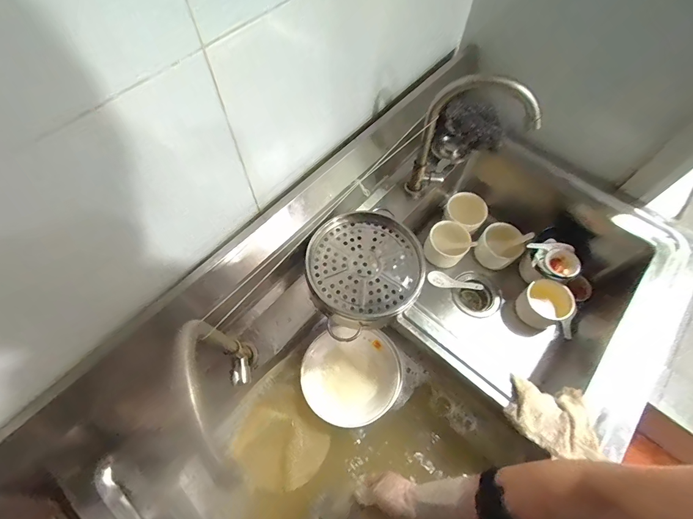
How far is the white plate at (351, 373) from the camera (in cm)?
61.3
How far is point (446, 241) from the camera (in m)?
0.769
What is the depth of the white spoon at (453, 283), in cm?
79.8
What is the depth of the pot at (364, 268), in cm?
58.0
